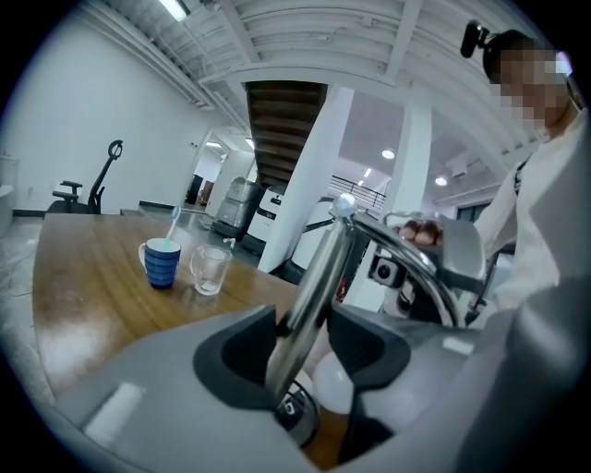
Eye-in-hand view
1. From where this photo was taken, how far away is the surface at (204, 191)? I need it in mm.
It's about 3291 millimeters away.
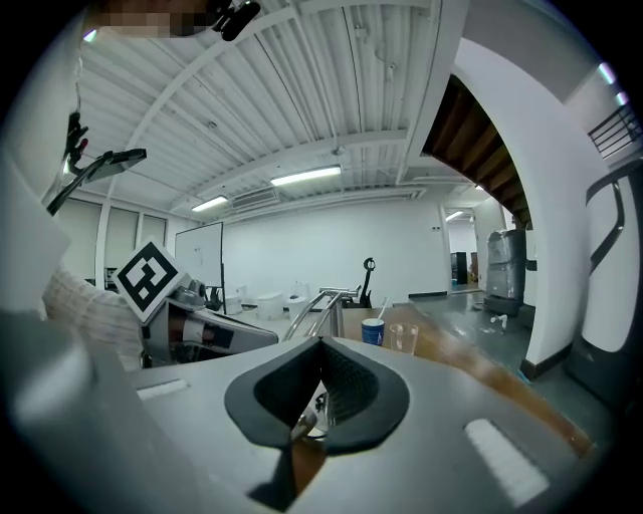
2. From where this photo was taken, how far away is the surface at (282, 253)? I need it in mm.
It's about 3445 millimeters away.
